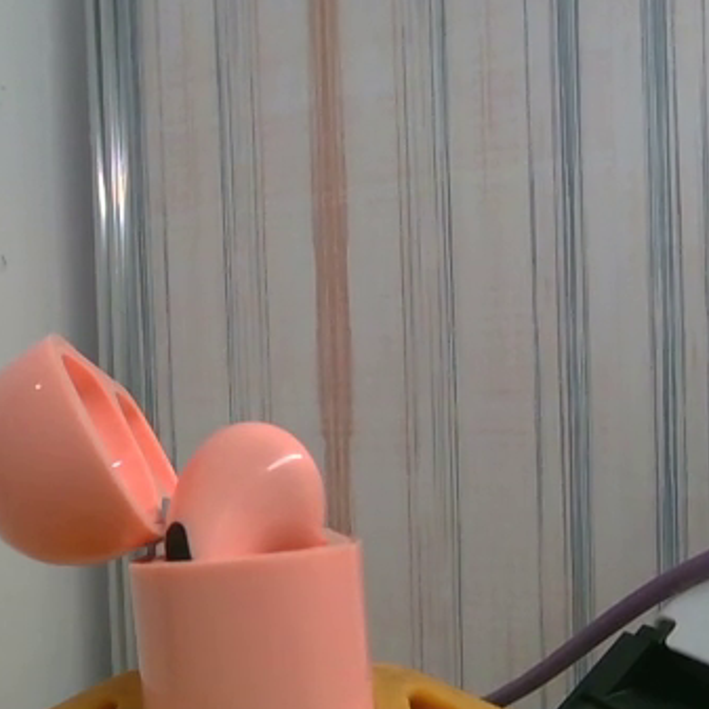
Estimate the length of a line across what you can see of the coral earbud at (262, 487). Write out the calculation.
Actual span ≈ 1.5 cm
Edge pixels: (170, 499), (321, 480)
Apparent span = √((321 − 170)² + (499 − 480)²) = 152 px
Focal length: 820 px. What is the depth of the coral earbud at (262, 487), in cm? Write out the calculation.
Distance from the camera = focal length × actual span ÷ apparent span = 820 × 1.5 ÷ 152 = 8.1 cm
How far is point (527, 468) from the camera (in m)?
0.738
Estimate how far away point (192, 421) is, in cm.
90.1
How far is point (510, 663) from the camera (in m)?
0.749
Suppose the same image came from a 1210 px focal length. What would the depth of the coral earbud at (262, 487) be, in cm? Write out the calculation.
Distance from the camera = focal length × actual span ÷ apparent span = 1210 × 1.5 ÷ 152 = 11.9 cm
